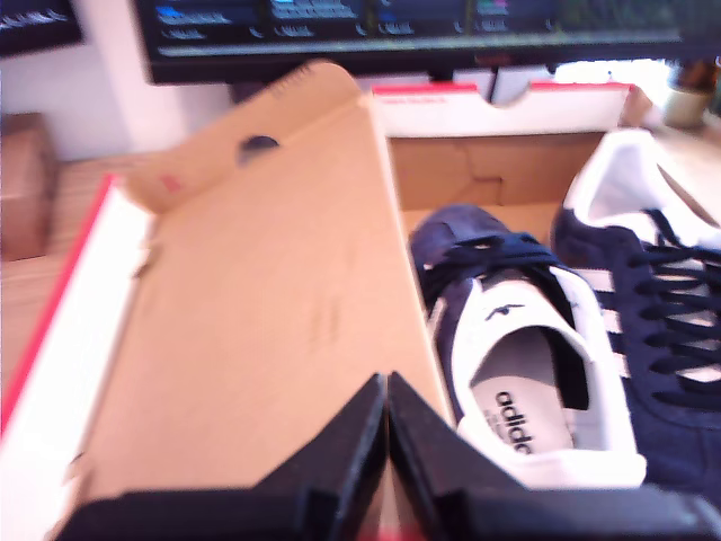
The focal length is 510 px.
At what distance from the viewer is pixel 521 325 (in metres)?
0.239

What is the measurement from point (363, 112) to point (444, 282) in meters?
0.153

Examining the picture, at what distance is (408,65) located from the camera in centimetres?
41.4

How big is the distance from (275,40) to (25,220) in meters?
0.230

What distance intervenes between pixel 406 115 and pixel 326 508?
36.0 cm

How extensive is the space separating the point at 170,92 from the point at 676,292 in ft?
1.530

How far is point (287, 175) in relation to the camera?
14.25 inches

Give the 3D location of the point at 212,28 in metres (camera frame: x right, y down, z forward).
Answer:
(-0.117, -0.184, 0.374)

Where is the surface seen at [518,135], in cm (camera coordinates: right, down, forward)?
(11.7, -11.7, 41.0)

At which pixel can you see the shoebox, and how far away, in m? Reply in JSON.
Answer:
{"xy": [496, 182], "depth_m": 0.437}

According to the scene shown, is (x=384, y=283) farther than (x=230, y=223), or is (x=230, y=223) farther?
(x=230, y=223)

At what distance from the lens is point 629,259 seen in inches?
11.51

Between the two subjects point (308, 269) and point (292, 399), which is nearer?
point (292, 399)

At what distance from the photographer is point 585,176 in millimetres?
367

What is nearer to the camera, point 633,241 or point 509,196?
point 633,241

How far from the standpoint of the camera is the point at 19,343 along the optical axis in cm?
33.5

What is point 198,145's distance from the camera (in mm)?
416

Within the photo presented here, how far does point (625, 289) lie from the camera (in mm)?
290
